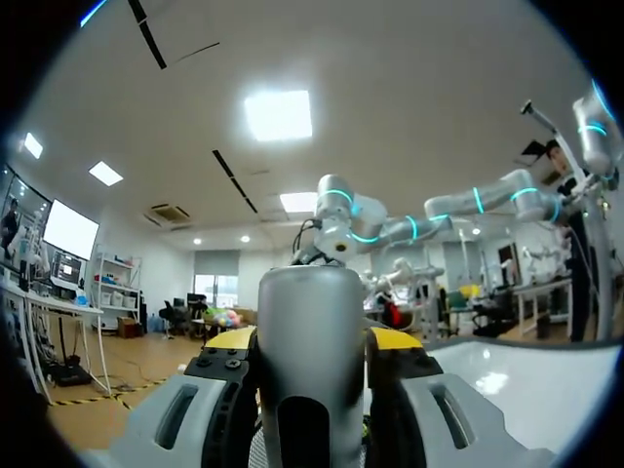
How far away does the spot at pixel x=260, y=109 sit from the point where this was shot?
around 1.56m
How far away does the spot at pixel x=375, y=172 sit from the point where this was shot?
around 2.70m
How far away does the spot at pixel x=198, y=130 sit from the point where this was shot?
around 1.70m
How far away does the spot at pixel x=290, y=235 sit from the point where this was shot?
around 4.60m
